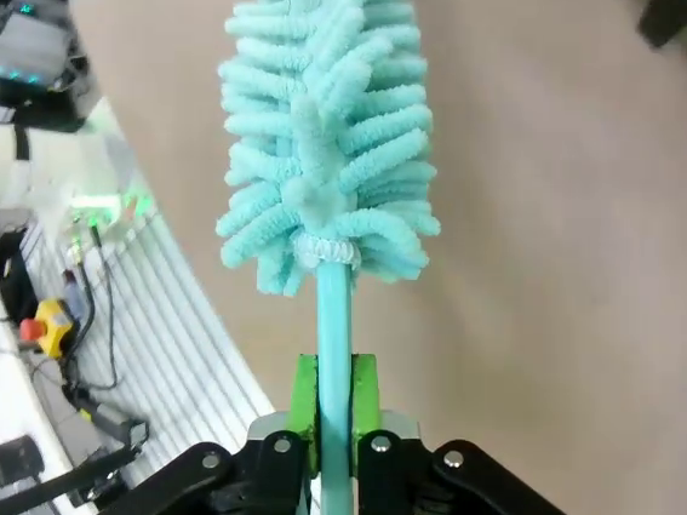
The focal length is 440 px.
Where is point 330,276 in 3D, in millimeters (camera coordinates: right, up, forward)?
(-4, -5, 122)

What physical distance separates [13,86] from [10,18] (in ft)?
1.199

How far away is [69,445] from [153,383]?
9.51 inches

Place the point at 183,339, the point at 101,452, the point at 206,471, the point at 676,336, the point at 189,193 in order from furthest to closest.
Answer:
the point at 101,452, the point at 183,339, the point at 189,193, the point at 676,336, the point at 206,471

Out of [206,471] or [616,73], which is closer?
[206,471]

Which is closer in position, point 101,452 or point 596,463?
point 596,463

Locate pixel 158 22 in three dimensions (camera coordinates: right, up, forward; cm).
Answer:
(-20.3, 26.2, 40.7)

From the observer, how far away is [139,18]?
0.419 m

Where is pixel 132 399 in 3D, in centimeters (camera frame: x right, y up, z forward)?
(-34.6, -23.3, 63.6)

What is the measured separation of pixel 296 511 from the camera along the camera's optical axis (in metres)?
0.077

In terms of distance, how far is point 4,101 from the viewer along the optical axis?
1401 millimetres

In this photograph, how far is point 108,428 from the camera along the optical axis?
61.7 cm

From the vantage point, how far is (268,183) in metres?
0.126

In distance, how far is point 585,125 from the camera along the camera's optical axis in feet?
0.866

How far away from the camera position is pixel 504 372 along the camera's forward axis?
29.3 cm

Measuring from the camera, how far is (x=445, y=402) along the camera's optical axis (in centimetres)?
31.0

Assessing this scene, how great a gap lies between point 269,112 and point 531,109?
228 millimetres

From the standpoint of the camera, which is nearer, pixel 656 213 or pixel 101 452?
pixel 656 213

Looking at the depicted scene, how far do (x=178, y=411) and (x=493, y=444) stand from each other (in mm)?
478

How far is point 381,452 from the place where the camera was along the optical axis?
0.096 meters

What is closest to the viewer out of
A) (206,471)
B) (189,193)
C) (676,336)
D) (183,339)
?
(206,471)

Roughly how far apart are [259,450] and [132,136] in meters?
0.423

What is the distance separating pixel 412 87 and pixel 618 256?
22.6 cm
